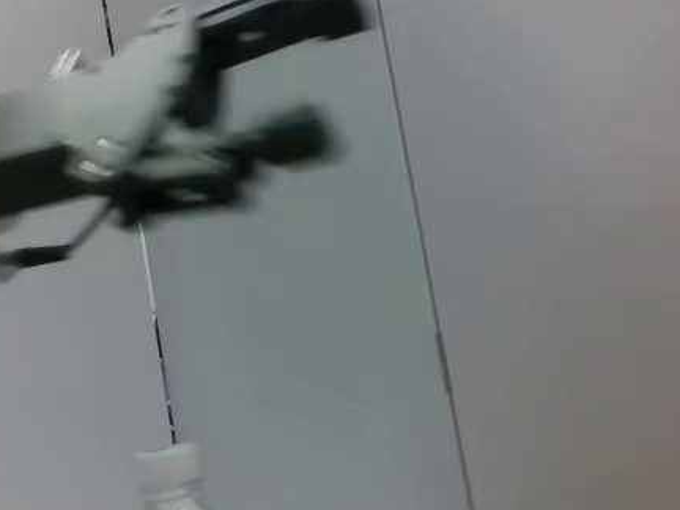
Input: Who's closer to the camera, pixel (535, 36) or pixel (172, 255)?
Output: pixel (535, 36)
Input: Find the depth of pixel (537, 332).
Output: 66.7cm
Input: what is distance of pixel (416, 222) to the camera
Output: 74.1cm
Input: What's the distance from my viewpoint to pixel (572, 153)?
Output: 63.6cm
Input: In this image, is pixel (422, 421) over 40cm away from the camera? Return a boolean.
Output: true
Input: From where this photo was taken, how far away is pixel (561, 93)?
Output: 63.8cm
